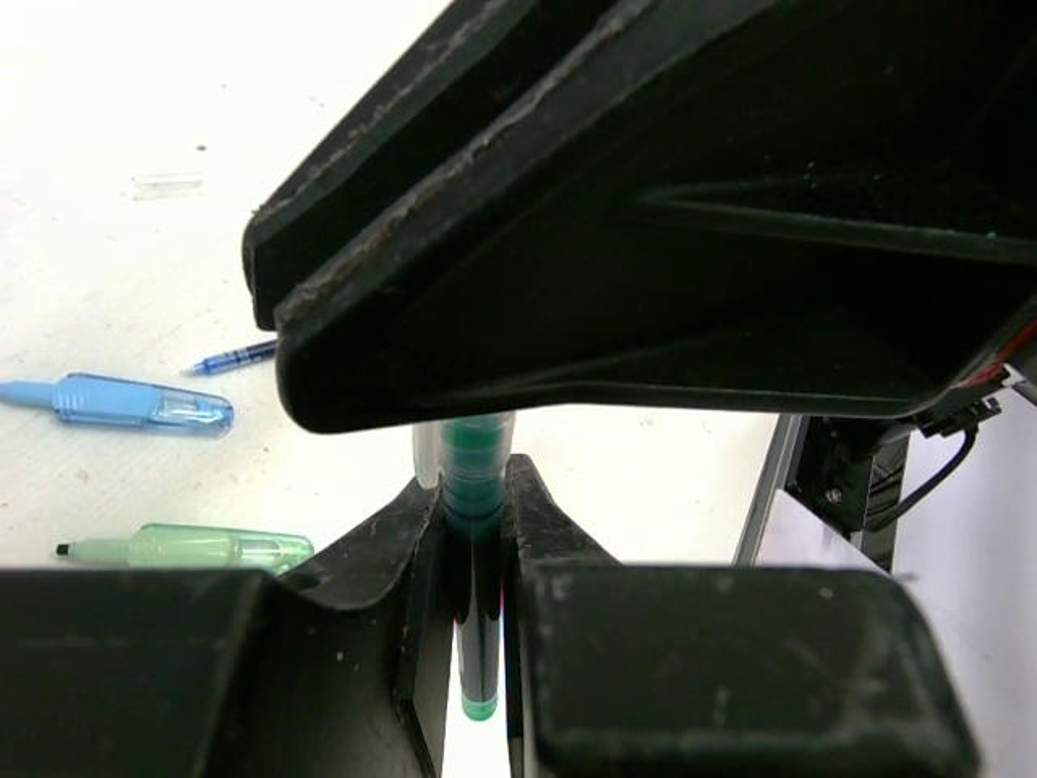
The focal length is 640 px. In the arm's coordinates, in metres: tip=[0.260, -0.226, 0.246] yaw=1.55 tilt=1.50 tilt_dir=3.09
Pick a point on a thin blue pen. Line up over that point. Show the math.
Thin blue pen: pixel (261, 352)
Going straight down, the gripper lands at: (338, 663)
Offset right in the picture ~ -0.075 m
Offset up in the picture ~ 0.170 m
Picture right, in the arm's axes = (cos(yaw), sin(yaw)) = (cos(1.55), sin(1.55)) = (0.021, 1.000)
Picture up, in the arm's axes = (-sin(yaw), cos(yaw)) = (-1.000, 0.021)
Move = offset right * picture right + offset up * picture up = -0.075 * (0.021, 1.000) + 0.170 * (-1.000, 0.021) = (-0.172, -0.071) m
New position = tip + move = (0.260, -0.226) + (-0.172, -0.071) = (0.088, -0.297) m
Distance to move = sqrt((-0.172)**2 + (-0.071)**2) = 0.186 m
Lined up before moving (within 0.02 m)? 0.186 >= 0.02, so no
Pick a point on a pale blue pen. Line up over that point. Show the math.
Pale blue pen: pixel (85, 397)
Going straight down, the gripper lands at: (338, 663)
Offset right in the picture ~ -0.151 m
Offset up in the picture ~ 0.114 m
Picture right, in the arm's axes = (cos(yaw), sin(yaw)) = (cos(1.55), sin(1.55)) = (0.021, 1.000)
Picture up, in the arm's axes = (-sin(yaw), cos(yaw)) = (-1.000, 0.021)
Move = offset right * picture right + offset up * picture up = -0.151 * (0.021, 1.000) + 0.114 * (-1.000, 0.021) = (-0.117, -0.149) m
New position = tip + move = (0.260, -0.226) + (-0.117, -0.149) = (0.143, -0.375) m
Distance to move = sqrt((-0.117)**2 + (-0.149)**2) = 0.189 m
Lined up before moving (within 0.02 m)? 0.189 >= 0.02, so no
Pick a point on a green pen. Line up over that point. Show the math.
Green pen: pixel (156, 543)
Going straight down, the gripper lands at: (338, 663)
Offset right in the picture ~ -0.097 m
Offset up in the picture ~ 0.044 m
Picture right, in the arm's axes = (cos(yaw), sin(yaw)) = (cos(1.55), sin(1.55)) = (0.021, 1.000)
Picture up, in the arm's axes = (-sin(yaw), cos(yaw)) = (-1.000, 0.021)
Move = offset right * picture right + offset up * picture up = -0.097 * (0.021, 1.000) + 0.044 * (-1.000, 0.021) = (-0.046, -0.096) m
New position = tip + move = (0.260, -0.226) + (-0.046, -0.096) = (0.214, -0.322) m
Distance to move = sqrt((-0.046)**2 + (-0.096)**2) = 0.106 m
Lined up before moving (within 0.02 m)? 0.106 >= 0.02, so no
